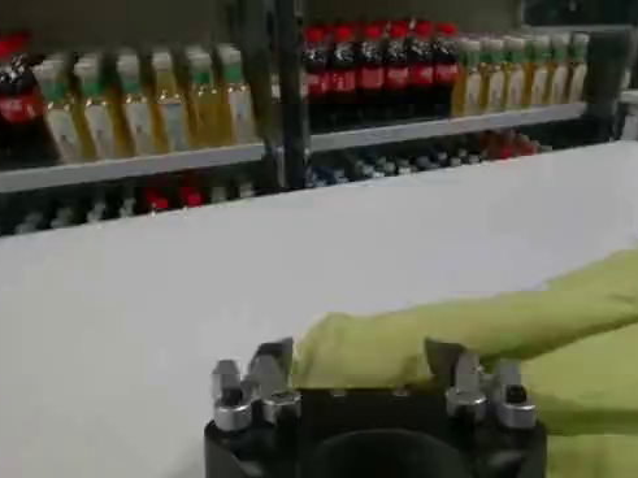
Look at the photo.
Prompt: Between the T-shirt at (620, 338) and the surface at (621, 170), which is further from where the shot was taken?
Response: surface at (621, 170)

Prompt: Depth-wise, which is further back, the surface at (486, 112) or the surface at (161, 230)?
Response: surface at (486, 112)

Prompt: How much distance lies between the surface at (541, 192) and the T-shirt at (620, 338), point to point? Report lengths in millimetres. No need to be exact. Digits only.
Response: 274

Prompt: Quick one: depth of the surface at (603, 133)? Report lengths in millimetres. No need to be exact. Digits only.
Response: 1240

Prompt: Tell me the distance between the camera and the surface at (541, 192). Report lengths in millimetres. No need to be exact. Digits only.
Response: 517

Prompt: Let me know the depth of the surface at (465, 83). Report lengths in millimetres. No need to be exact. Digits only.
Response: 1121

